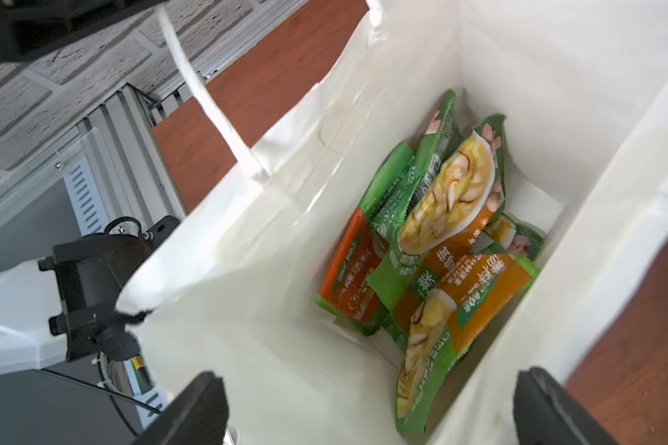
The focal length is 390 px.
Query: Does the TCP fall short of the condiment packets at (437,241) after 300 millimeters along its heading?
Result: no
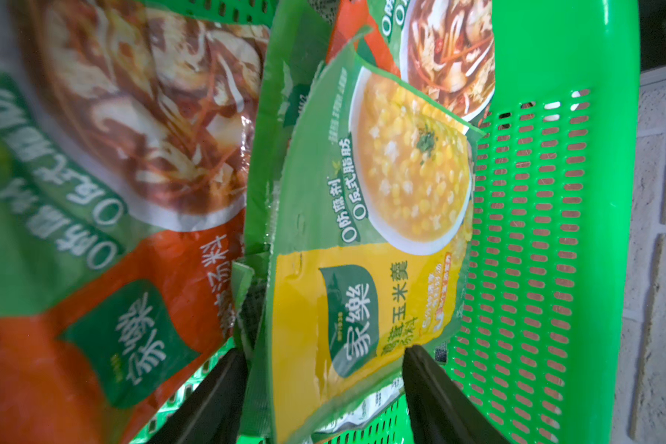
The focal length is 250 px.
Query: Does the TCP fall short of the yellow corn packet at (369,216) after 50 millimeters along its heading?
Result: no
